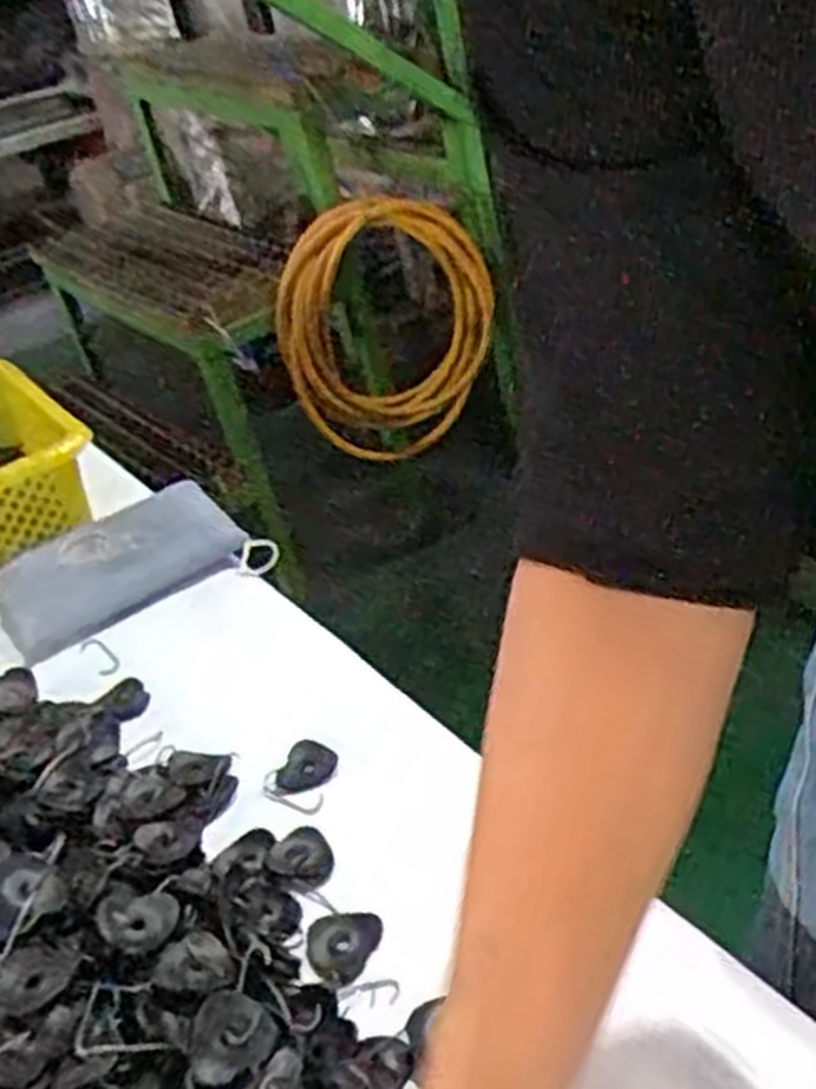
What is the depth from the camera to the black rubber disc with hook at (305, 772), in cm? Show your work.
Edges: (317, 741), (287, 808)
Physical size across the view ≈ 4.2 cm
Size in pixels = √((317 - 287)² + (808 - 741)²) = 73 px
Focal length ≈ 1070 px
Depth = focal length × physical size / size in pixels = 1070 × 4.2 / 73 = 61.6 cm
